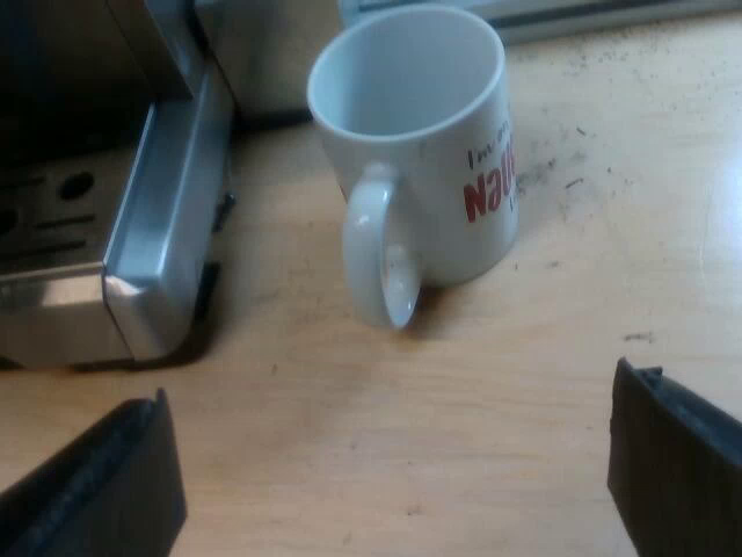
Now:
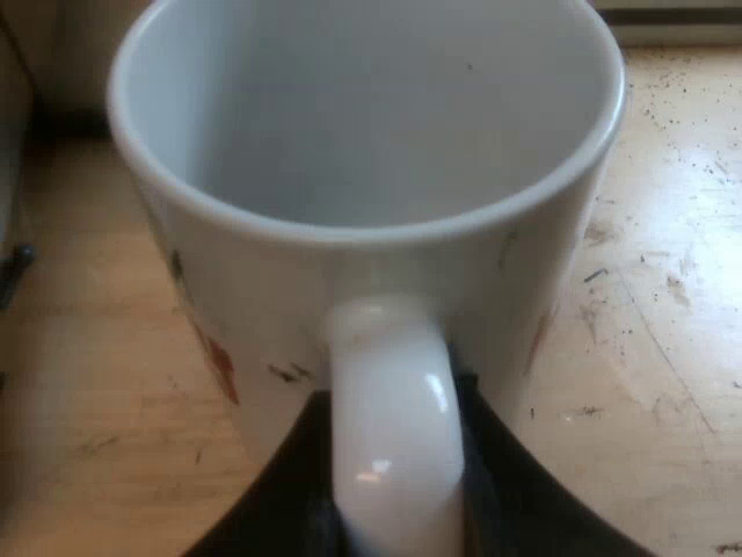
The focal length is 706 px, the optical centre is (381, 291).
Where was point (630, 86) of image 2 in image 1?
[625, 53]
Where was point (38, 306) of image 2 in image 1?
[237, 230]
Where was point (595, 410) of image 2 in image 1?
[558, 263]
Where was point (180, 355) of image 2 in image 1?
[311, 249]
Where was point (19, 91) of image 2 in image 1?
[222, 111]
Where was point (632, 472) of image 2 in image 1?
[576, 296]
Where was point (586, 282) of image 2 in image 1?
[566, 187]
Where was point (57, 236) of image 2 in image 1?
[247, 192]
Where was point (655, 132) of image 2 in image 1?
[638, 85]
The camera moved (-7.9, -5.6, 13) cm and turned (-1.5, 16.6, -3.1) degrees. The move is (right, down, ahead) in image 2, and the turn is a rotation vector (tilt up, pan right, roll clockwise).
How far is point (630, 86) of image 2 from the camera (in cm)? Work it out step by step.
In image 1: (625, 53)
Lens distortion: small
Corrected for the turn = (625, 53) rotated by (1.5, -16.6, 3.1) degrees = (425, 54)
Disparity in x = 425 − 630 = -205 px
Pixels from centre = 425 − 381 = 44 px
Depth = (focal length × move right − pixels from centre × move ahead) ÷ disparity = (706 × (-7.9) − 44 × 13) ÷ (-205) = (-5577.4 − 572) ÷ (-205) = -6149.4 ÷ (-205) = 30.0 cm
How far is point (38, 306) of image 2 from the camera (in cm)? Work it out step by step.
In image 1: (237, 230)
Lens distortion: small
Corrected for the turn = (237, 230) rotated by (1.5, -16.6, 3.1) degrees = (8, 189)
Disparity in y = 189 − 306 = -117 px
Pixels from centre = 189 − 291 = -102 px
Depth = (focal length × move down − pixels from centre × move ahead) ÷ disparity = (706 × (-5.6) − (-102) × 13) ÷ (-117) = (-3953.6 − (-1326)) ÷ (-117) = -2627.6 ÷ (-117) = 22.5 cm
